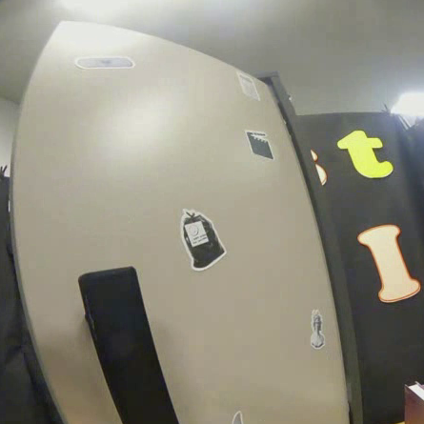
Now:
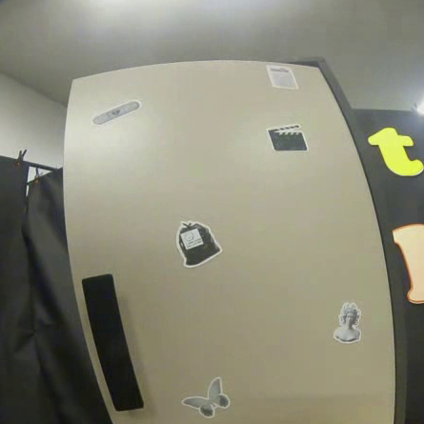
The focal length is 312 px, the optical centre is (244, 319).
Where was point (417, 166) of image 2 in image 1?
[386, 167]
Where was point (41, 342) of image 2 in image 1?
[29, 354]
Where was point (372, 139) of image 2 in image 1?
[341, 143]
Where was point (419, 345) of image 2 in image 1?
[386, 344]
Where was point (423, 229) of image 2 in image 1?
[392, 229]
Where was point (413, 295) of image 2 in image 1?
[385, 295]
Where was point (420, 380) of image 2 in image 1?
[388, 378]
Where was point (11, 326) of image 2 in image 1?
[0, 339]
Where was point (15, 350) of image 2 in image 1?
[5, 362]
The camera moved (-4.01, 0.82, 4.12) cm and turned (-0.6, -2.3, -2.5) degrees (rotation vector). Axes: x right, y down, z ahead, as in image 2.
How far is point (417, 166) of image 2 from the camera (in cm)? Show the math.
Match in image 1: (386, 167)
Lens distortion: too large to triangulate
Depth ~ 89.0 cm
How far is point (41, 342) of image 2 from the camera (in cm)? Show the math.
Match in image 1: (29, 354)
Lens distortion: too large to triangulate
Depth ~ 87.6 cm
